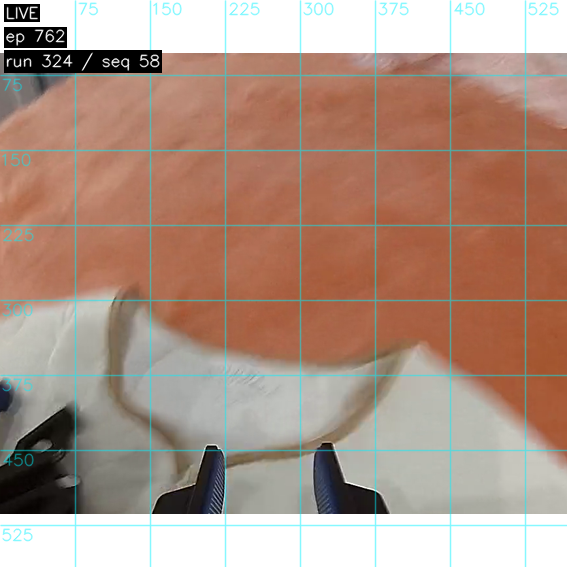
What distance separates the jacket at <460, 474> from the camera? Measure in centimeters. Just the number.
16.0

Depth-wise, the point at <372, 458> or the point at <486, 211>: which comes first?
point at <372, 458>

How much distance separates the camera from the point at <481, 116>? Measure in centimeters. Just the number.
61.6

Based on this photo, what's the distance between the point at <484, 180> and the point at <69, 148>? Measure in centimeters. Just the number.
50.4

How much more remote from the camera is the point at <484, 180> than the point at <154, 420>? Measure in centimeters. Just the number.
24.0

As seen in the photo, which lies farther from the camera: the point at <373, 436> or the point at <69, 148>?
point at <69, 148>

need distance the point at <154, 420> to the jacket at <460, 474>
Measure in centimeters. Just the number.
15.3

